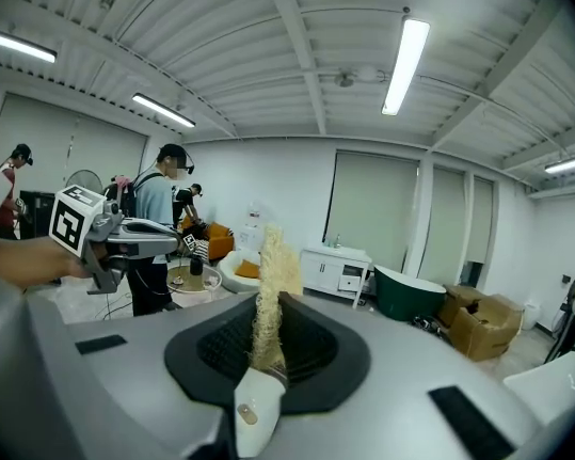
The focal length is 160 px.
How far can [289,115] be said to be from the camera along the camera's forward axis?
7.982 feet

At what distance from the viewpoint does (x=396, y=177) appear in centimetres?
257.8

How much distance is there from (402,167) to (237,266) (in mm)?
3456

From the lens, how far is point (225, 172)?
10.989 feet

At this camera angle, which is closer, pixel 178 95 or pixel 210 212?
pixel 178 95

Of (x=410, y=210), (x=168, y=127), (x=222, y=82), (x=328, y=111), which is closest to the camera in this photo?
(x=222, y=82)

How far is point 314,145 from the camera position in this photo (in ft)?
9.374

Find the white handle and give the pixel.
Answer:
(254, 414)

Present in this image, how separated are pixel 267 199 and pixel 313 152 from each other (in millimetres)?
1285

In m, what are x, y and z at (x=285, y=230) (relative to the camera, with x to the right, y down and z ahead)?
(-0.040, 0.001, 3.080)

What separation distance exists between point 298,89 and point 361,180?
6.119ft

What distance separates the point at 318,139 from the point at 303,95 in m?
1.056

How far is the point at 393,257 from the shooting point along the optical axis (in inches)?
105.92

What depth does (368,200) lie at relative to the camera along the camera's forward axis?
8.994ft

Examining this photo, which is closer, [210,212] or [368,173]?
[368,173]

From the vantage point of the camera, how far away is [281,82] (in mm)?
1627

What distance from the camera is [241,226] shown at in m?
3.223

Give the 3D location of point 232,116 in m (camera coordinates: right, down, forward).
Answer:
(-1.060, -2.197, 2.592)
